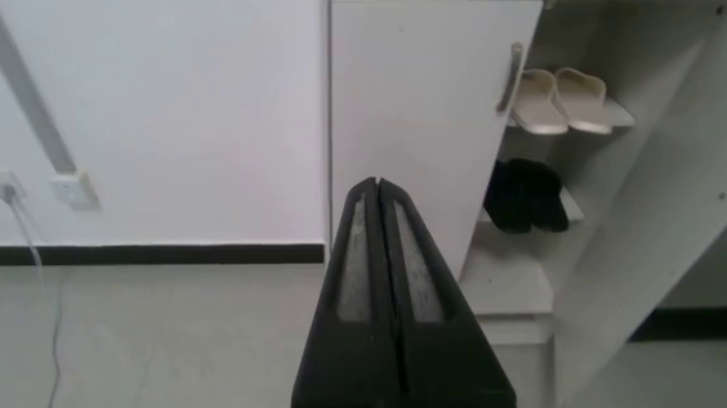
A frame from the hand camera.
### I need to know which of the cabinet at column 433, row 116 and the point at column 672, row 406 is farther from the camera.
point at column 672, row 406

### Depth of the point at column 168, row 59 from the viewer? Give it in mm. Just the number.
789

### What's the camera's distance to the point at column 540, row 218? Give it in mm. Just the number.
834

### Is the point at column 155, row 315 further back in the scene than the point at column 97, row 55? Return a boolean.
True

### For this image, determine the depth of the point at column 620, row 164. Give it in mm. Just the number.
751

